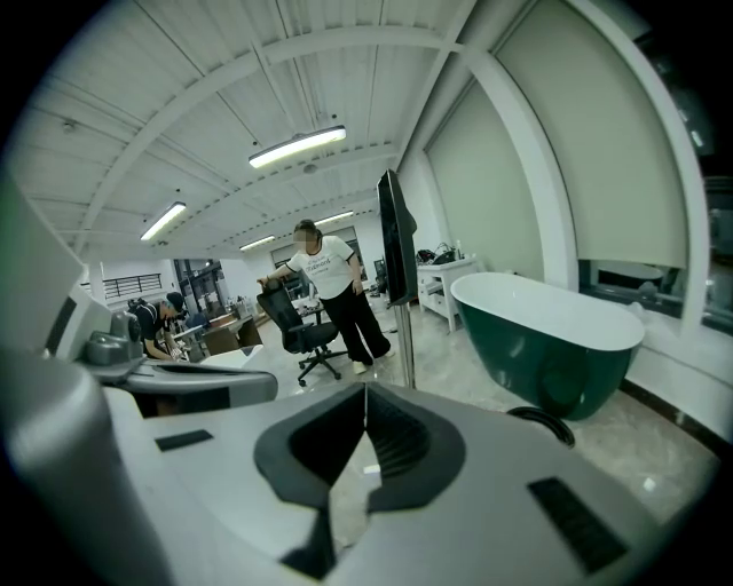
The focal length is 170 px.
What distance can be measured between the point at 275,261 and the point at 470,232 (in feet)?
17.56

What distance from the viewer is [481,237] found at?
1.77 metres

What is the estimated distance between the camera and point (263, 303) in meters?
1.40

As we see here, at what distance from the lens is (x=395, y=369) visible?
1.53 metres

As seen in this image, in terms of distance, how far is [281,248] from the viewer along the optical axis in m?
5.05

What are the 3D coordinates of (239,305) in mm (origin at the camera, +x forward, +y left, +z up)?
(5283, 4528, -354)

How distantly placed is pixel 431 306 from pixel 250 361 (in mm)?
2164

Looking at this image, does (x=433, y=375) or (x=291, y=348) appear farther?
(x=291, y=348)

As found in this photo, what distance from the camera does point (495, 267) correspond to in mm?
1676

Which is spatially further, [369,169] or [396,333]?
[369,169]

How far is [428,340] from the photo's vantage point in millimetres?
1851

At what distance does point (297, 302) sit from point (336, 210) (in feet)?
11.75

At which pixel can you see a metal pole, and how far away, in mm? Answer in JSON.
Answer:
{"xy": [404, 341], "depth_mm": 378}

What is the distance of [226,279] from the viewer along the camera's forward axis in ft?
16.67

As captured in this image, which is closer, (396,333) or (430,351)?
(430,351)

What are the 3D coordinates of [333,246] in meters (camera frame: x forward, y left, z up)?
(1.440, 0.295, 0.417)

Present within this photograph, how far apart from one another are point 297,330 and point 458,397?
135.3cm

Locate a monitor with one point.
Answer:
(395, 238)

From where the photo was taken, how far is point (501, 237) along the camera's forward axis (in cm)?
147.2
